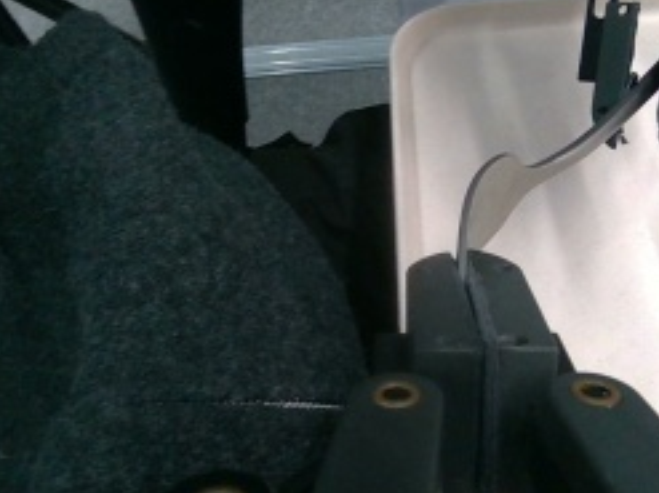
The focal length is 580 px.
Q: What's the camera depth reading for the spot at pixel x=196, y=281? I need it in inches. Format: JSON
A: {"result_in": 8.0}
Q: What depth does the camera see the spot at pixel x=252, y=443 at? I need it in inches. Format: JSON
A: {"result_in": 7.0}
Q: Tell me how far into the scene the spot at pixel x=65, y=273 sits, measured from the camera. I need it in inches. Format: JSON
A: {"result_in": 8.0}
Q: what depth is the spot at pixel x=108, y=70 at
I need it in inches. Format: JSON
A: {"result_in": 10.1}
Q: Looking at this photo, what's the depth of the spot at pixel x=54, y=326? I need it in inches. Format: JSON
A: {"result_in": 7.6}
Q: Work out how far the spot at pixel x=201, y=38 is from the camera's viewpoint. I need it in inches. Format: JSON
A: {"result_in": 15.4}
